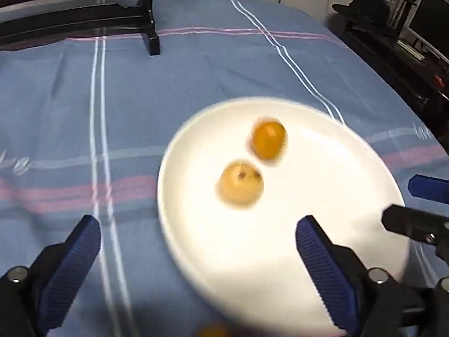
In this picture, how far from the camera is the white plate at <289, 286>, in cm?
Depth: 20.0cm.

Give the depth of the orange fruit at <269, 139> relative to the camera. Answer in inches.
10.8in.

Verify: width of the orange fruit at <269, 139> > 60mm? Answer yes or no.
No.

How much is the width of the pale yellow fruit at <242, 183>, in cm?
4.0cm or so.

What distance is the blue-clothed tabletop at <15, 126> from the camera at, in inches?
The depth is 11.1in.

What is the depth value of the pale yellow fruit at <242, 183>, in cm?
Roughly 23.5cm.

